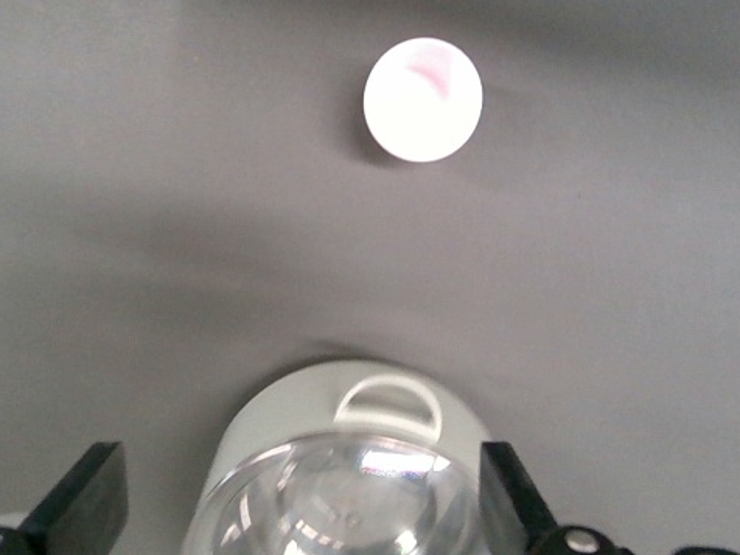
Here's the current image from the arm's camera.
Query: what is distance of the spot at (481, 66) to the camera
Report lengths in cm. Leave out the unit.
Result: 46.3
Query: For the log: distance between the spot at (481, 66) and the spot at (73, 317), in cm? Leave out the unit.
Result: 39.8
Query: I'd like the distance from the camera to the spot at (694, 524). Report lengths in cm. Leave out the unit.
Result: 57.0
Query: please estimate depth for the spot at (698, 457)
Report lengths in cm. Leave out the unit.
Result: 55.2
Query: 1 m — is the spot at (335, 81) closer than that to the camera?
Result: Yes
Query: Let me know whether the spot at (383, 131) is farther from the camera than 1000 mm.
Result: No
